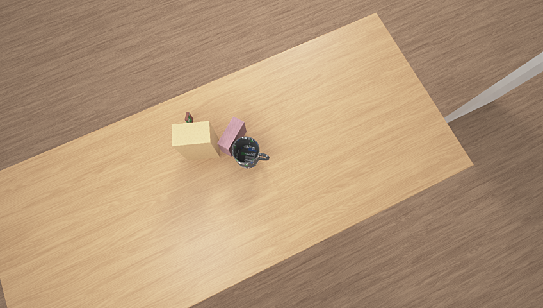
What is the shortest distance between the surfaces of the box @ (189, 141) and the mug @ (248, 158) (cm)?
about 5.0 cm
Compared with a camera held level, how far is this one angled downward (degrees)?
about 76 deg
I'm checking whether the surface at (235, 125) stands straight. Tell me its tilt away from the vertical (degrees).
about 90 deg
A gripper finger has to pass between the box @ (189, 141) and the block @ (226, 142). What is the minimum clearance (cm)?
about 0.7 cm
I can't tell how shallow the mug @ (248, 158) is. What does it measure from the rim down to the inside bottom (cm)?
about 9.6 cm
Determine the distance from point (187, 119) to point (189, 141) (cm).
about 16.5 cm
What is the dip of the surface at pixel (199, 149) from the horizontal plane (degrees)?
about 90 deg
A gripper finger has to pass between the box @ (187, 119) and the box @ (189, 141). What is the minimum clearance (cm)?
about 5.2 cm
